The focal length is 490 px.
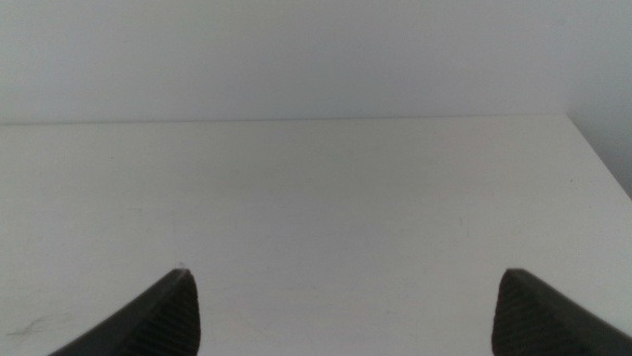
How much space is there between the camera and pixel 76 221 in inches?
18.42

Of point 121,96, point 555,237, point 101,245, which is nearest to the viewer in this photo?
point 555,237

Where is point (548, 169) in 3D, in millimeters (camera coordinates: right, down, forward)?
(234, -9, 493)

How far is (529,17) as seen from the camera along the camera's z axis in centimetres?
55.1

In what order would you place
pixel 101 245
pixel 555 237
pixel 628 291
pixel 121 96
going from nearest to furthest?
pixel 628 291
pixel 555 237
pixel 101 245
pixel 121 96

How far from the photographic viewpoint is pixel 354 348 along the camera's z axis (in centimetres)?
31.4

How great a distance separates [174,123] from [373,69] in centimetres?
26.8

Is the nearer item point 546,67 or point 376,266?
point 376,266

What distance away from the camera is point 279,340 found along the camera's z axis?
326mm

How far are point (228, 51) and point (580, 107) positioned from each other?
17.36 inches

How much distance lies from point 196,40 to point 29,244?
1.007ft

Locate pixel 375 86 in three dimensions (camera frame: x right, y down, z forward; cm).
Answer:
(7.5, -11.6, 61.7)

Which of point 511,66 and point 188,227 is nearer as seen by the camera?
point 188,227

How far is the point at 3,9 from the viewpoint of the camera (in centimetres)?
62.1

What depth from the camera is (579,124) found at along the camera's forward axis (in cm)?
61.1

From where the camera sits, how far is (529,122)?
58.9 centimetres

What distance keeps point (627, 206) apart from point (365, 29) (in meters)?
0.33

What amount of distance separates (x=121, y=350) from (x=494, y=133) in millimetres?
552

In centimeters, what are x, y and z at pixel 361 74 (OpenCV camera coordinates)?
(5.7, -13.0, 61.0)

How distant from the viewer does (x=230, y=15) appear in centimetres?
59.1

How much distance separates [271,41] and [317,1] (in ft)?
0.25

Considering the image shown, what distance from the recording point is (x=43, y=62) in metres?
0.66
